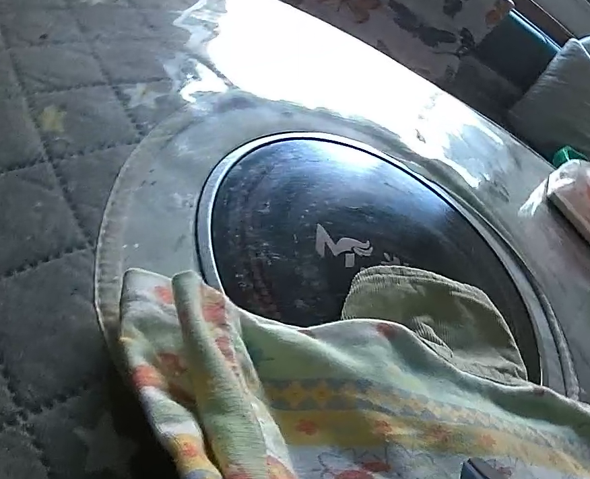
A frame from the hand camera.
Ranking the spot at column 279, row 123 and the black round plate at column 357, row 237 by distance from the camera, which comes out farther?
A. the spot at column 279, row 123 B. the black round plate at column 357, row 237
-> A.
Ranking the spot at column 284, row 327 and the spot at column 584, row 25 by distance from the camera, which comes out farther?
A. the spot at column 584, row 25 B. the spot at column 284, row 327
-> A.
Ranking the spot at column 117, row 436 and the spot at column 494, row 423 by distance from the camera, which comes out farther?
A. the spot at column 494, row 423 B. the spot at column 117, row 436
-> A.
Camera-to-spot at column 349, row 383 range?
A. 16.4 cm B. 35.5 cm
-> A.
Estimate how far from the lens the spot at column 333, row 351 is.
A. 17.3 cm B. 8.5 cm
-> A.
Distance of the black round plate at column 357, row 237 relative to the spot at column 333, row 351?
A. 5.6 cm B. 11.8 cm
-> B.
